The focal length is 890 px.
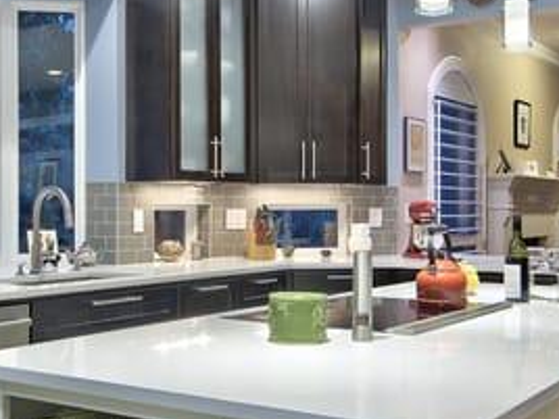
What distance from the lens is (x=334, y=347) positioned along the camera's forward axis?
1991 millimetres

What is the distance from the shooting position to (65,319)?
3.42m

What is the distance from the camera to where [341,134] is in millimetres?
5321

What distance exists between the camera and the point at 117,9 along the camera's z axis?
457 cm

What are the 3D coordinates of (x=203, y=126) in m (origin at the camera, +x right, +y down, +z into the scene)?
(-0.41, -0.45, 4.77)

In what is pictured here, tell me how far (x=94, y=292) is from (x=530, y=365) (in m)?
2.18

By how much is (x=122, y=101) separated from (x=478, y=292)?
2.24 metres

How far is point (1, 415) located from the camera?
5.86ft

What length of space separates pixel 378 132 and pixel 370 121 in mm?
102

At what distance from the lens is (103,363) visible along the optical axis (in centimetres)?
177

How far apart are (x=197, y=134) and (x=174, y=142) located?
9.4 inches

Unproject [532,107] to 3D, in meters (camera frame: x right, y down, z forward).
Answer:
(2.30, -0.93, 8.26)

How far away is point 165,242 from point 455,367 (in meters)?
3.15

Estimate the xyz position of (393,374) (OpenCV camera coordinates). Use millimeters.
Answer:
(210, 306, 1671)

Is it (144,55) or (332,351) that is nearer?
(332,351)

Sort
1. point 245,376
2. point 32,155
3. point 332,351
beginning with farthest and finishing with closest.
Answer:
point 32,155, point 332,351, point 245,376

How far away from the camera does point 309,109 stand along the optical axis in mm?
5235

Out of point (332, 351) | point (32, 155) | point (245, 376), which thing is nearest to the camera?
point (245, 376)

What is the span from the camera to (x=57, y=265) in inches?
163

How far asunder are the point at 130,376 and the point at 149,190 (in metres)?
3.20

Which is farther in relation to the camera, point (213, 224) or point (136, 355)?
point (213, 224)

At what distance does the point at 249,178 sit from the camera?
5.05m

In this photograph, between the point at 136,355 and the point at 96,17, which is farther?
the point at 96,17
